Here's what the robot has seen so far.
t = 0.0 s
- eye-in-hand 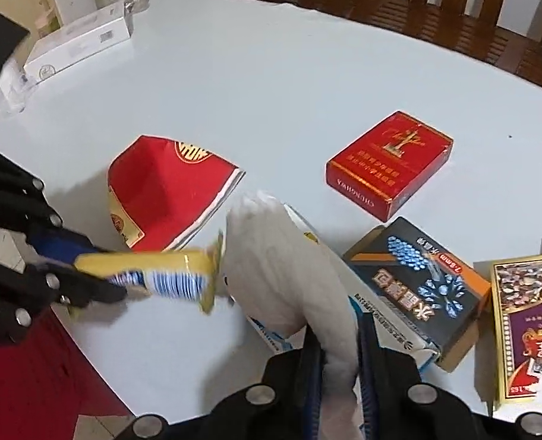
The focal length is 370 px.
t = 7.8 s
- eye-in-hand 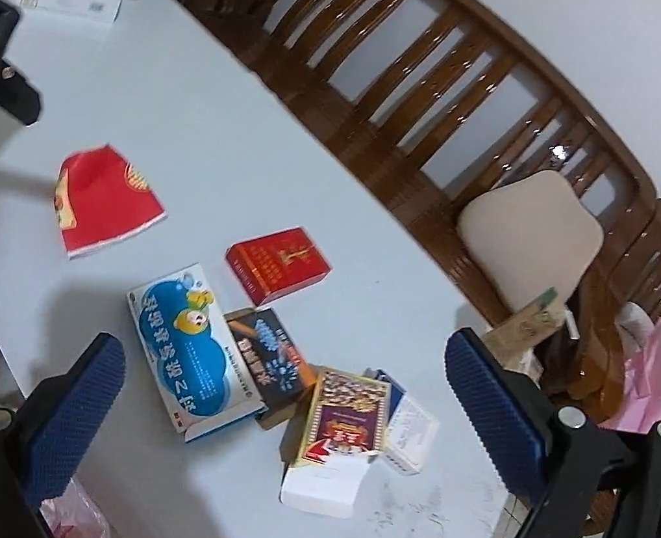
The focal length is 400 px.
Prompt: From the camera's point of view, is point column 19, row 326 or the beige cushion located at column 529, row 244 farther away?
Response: The beige cushion located at column 529, row 244

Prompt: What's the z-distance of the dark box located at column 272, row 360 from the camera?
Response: 29.0 cm

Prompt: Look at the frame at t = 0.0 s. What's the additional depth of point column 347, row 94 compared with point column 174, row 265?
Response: 16.6 cm

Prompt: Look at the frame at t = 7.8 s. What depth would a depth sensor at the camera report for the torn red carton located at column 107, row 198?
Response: 28.9 cm

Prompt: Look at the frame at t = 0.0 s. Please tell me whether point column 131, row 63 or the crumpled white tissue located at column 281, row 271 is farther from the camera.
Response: Point column 131, row 63

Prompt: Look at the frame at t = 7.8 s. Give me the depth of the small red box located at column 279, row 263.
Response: 35.6 cm

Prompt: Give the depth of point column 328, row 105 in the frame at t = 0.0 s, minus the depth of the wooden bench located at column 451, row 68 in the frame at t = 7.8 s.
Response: -85.5 cm

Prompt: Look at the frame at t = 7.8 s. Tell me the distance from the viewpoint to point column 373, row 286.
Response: 44.6 cm

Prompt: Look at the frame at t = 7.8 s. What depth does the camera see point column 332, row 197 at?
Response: 50.6 cm

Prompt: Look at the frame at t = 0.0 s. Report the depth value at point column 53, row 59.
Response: 47.2 cm

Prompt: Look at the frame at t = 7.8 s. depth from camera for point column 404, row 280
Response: 48.5 cm

